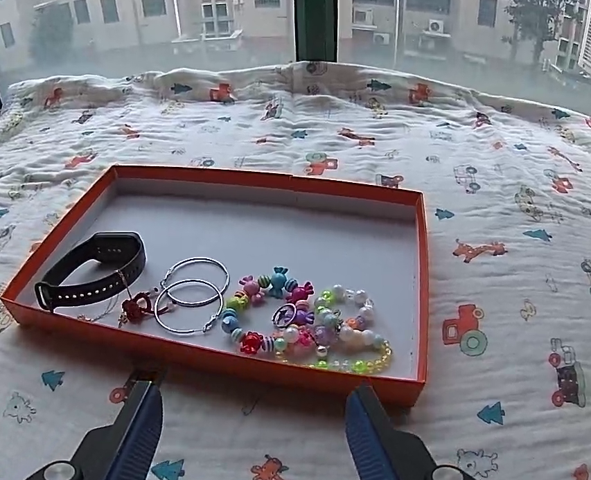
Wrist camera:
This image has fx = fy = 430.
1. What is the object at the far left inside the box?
A black wristband
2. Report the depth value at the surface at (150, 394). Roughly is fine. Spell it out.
one hundred three millimetres
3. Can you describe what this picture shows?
A shallow red-edged box holding a black wristband, silver hoops and colourful beaded jewellery sits on a white patterned cloth in front of a window, with two dark gripper fingers at the bottom.
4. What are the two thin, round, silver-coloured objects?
They are metal hoops that look like bangles or large hoop earrings.
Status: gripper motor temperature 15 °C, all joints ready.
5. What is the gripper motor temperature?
15 °C
